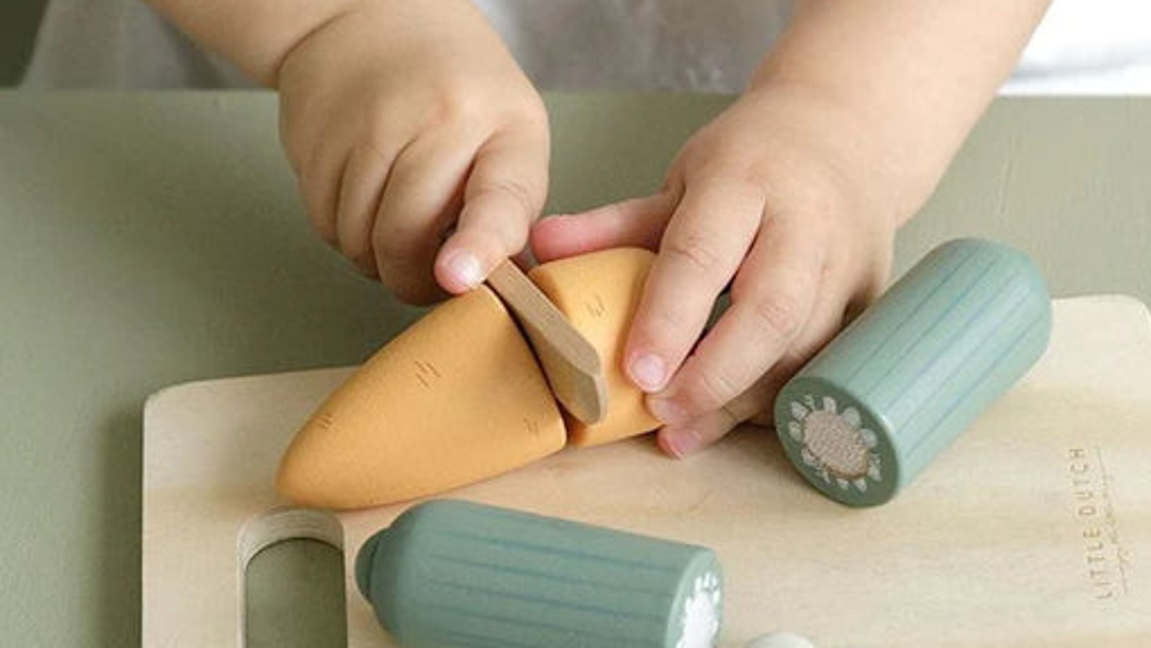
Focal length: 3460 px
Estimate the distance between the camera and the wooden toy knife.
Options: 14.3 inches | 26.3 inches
26.3 inches
